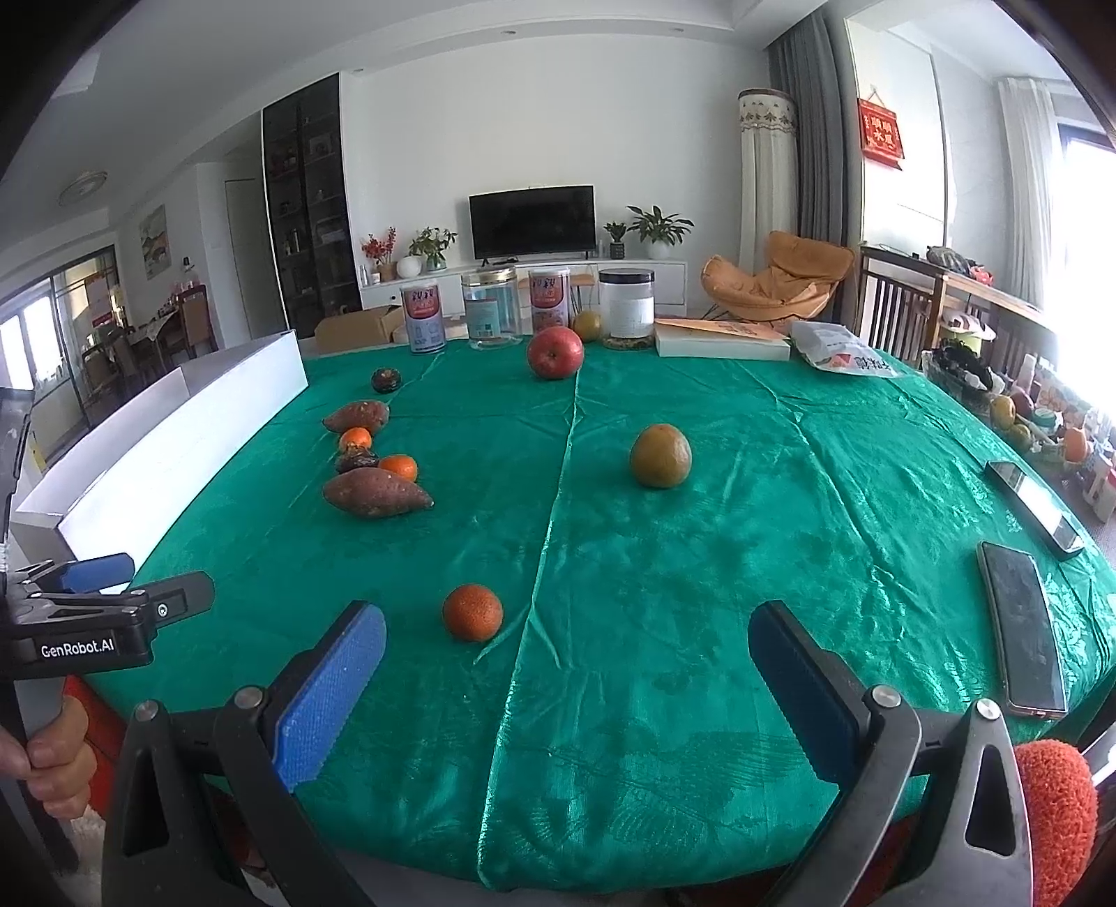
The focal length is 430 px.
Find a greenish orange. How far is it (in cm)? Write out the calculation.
Location: (661, 456)
Edges: (661, 424), (661, 489)
Apparent span = 489 - 424 = 65 px
Physical span ~ 5.0 cm
Depth = focal length * physical span / apparent span = 430 * 5.0 / 65 = 33.1 cm
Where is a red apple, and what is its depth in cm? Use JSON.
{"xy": [555, 353], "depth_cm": 50.4}
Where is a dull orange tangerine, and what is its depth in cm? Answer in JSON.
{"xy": [473, 611], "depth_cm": 21.4}
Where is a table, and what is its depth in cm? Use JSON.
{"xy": [768, 489], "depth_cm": 32.3}
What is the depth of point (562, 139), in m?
2.323
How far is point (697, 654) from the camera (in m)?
0.209
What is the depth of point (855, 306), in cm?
197.9
